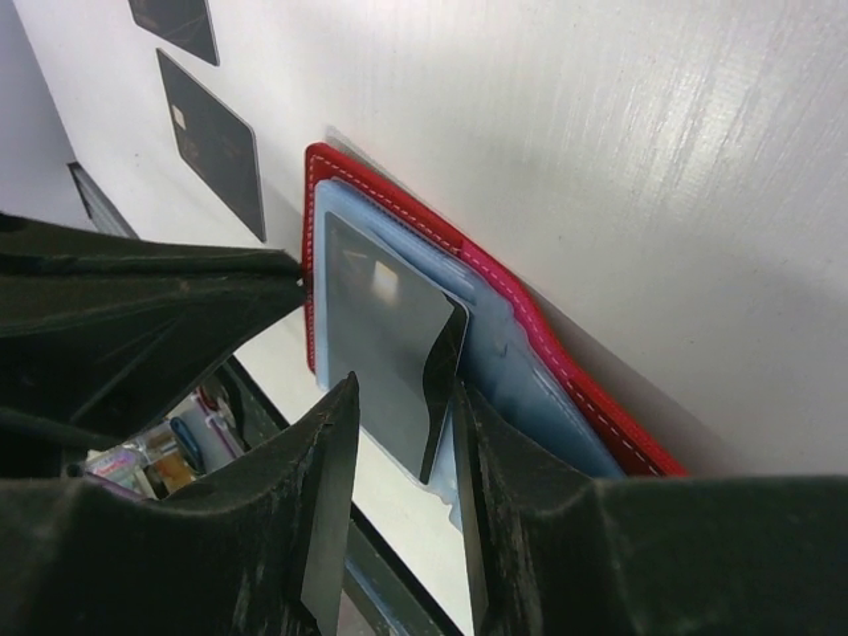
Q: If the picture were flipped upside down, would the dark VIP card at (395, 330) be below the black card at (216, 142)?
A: no
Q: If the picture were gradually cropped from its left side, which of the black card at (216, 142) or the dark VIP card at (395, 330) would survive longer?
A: the dark VIP card
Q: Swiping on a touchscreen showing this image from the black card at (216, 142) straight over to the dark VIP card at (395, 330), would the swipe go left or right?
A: right
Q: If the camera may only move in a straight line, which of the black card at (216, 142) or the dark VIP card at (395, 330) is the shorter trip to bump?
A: the dark VIP card
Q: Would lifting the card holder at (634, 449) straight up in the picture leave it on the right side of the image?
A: yes
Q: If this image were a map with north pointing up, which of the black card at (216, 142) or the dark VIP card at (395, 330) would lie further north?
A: the black card
